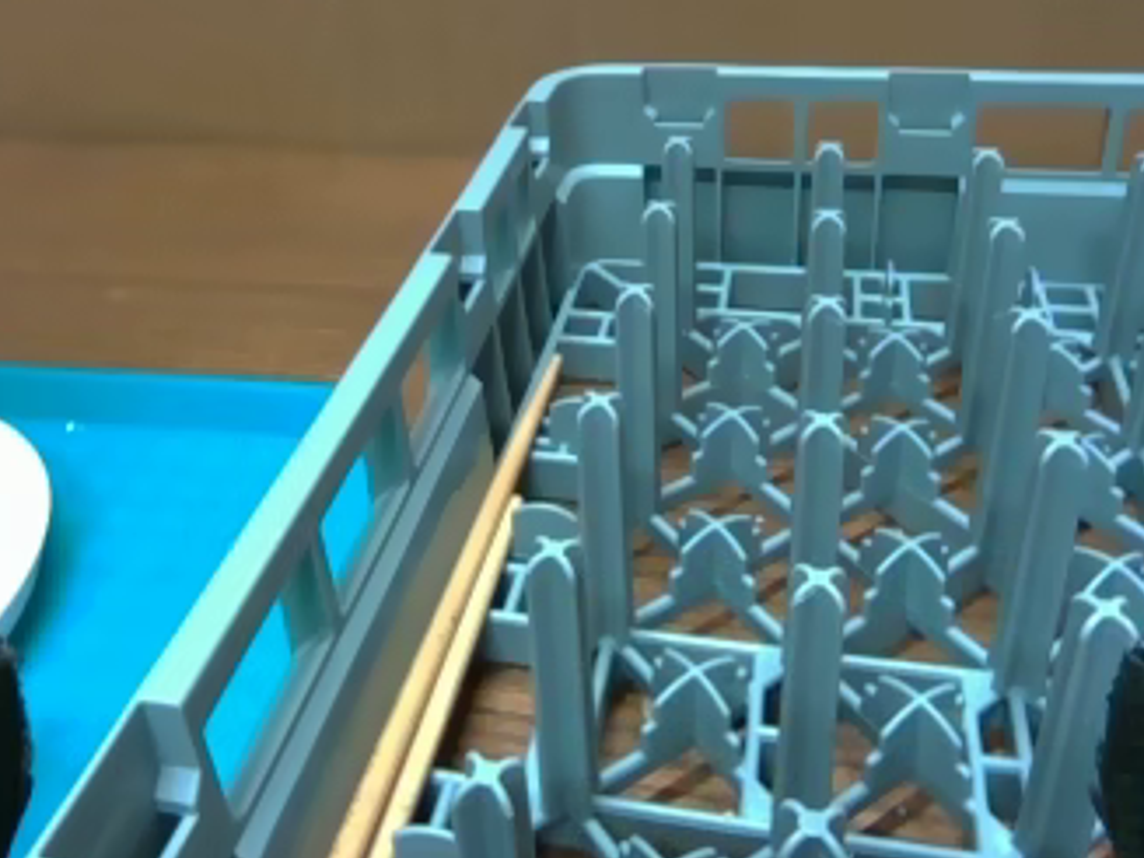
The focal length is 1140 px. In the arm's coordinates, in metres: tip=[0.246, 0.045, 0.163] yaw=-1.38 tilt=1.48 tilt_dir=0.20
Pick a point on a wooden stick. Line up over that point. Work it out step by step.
Wooden stick: pixel (397, 772)
Going straight down, the gripper lands: below the picture
Gap right in the picture ≈ -0.046 m
Gap up in the picture ≈ 0.106 m
Picture right, in the arm's axes = (cos(yaw), sin(yaw)) = (cos(-1.38), sin(-1.38)) = (0.190, -0.982)
Picture up, in the arm's axes = (-sin(yaw), cos(yaw)) = (0.982, 0.190)
Move = gap right × picture right + gap up × picture up = -0.046 × (0.190, -0.982) + 0.106 × (0.982, 0.190) = (0.095, 0.065) m
Goal = tip + move = (0.246, 0.045) + (0.095, 0.065) = (0.341, 0.110) m
Distance to move = √(0.095² + 0.065²) = 0.115 m
Lined up before moving (within 0.02 m)? 0.115 ≥ 0.02, so no
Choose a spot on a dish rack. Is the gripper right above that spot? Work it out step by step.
Dish rack: pixel (1033, 393)
Going straight down, the gripper lands: below the picture
Gap right in the picture ≈ 0.118 m
Gap up in the picture ≈ 0.181 m
Picture right, in the arm's axes = (cos(yaw), sin(yaw)) = (cos(-1.38), sin(-1.38)) = (0.190, -0.982)
Picture up, in the arm's axes = (-sin(yaw), cos(yaw)) = (0.982, 0.190)
Move = gap right × picture right + gap up × picture up = 0.118 × (0.190, -0.982) + 0.181 × (0.982, 0.190) = (0.200, -0.081) m
Goal = tip + move = (0.246, 0.045) + (0.200, -0.081) = (0.446, -0.036) m
Distance to move = √(0.200² + (-0.081)²) = 0.216 m
Lined up (within 0.02 m)? 0.216 ≥ 0.02, so no
